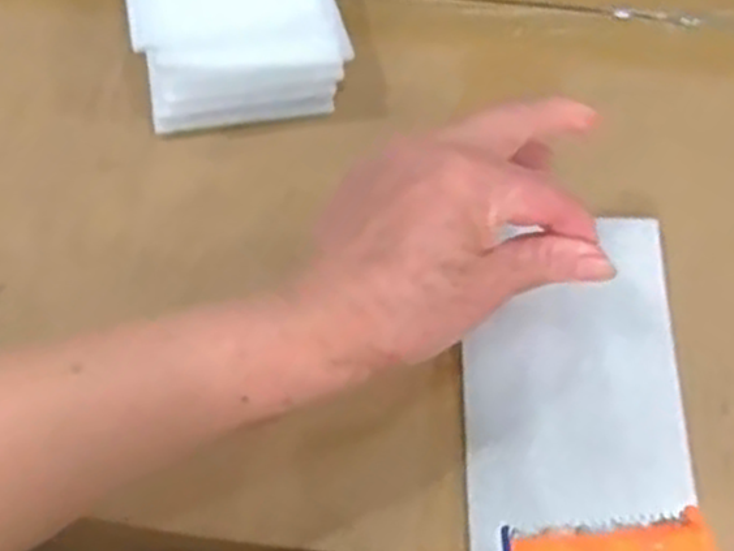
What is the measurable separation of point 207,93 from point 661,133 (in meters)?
0.20

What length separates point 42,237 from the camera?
42.4 cm

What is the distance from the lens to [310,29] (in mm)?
417

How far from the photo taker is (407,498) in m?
0.37

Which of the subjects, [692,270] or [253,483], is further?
[692,270]

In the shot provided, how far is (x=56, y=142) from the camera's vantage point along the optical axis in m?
0.45

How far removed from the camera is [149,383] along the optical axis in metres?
0.29

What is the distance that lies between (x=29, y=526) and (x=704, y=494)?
228 mm

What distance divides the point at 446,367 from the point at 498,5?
19.0 centimetres

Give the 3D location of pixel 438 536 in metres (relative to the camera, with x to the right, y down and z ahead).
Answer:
(0.025, 0.091, 0.364)

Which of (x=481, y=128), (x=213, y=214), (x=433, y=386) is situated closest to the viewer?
(x=481, y=128)

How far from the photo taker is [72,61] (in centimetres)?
46.8

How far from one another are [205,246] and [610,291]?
0.17 meters

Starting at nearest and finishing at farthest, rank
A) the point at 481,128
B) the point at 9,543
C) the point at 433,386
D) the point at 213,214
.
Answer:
1. the point at 9,543
2. the point at 481,128
3. the point at 433,386
4. the point at 213,214

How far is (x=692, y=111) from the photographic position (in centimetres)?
44.9

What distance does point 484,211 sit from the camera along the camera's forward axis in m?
0.33

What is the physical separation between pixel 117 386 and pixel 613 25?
30.1cm

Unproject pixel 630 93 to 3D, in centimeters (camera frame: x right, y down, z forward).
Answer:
(11.8, -8.2, 45.2)

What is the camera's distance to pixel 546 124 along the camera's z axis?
36.1 cm

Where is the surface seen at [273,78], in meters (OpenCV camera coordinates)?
(-0.039, -0.083, 0.424)

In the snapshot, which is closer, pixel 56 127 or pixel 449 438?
pixel 449 438

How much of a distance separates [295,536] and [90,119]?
20.7 cm

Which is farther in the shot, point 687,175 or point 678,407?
point 687,175
